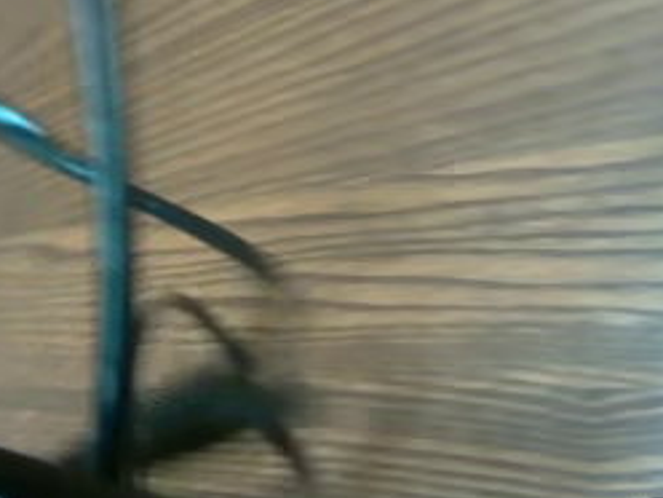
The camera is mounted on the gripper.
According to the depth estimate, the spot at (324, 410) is 28.9 centimeters from the camera.
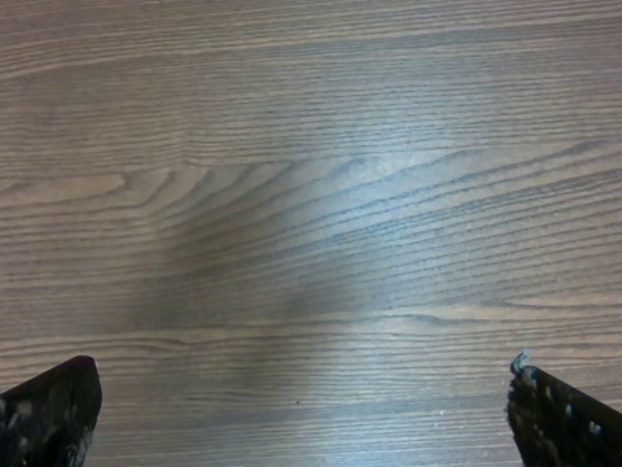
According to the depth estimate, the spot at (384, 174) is 32.7 centimeters from the camera.
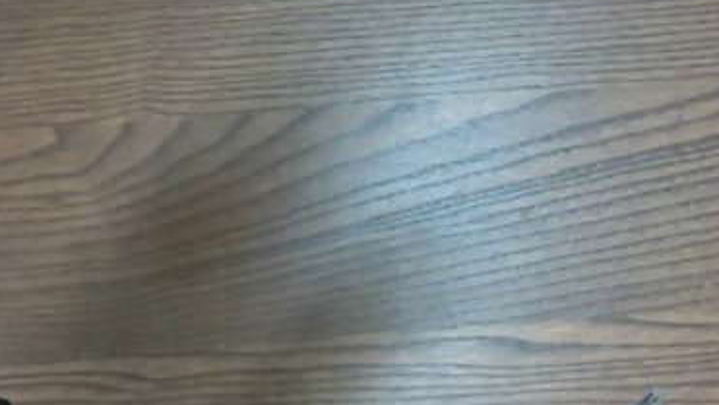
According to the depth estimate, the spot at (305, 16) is 32.8 centimeters from the camera.
